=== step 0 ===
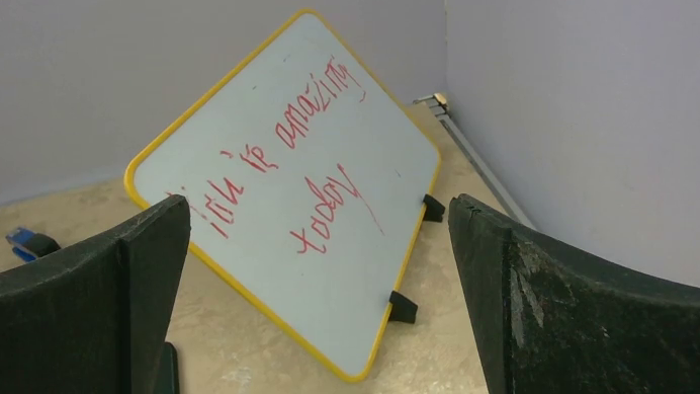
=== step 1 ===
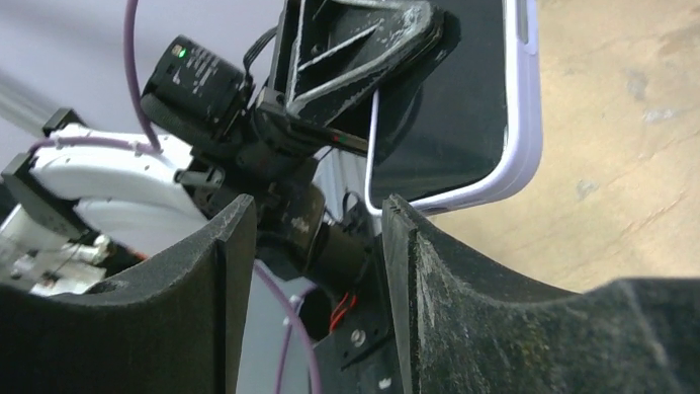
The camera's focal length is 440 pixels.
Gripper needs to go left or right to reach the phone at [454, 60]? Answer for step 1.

right

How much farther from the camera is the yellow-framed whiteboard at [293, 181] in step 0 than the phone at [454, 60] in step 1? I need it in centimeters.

28.5

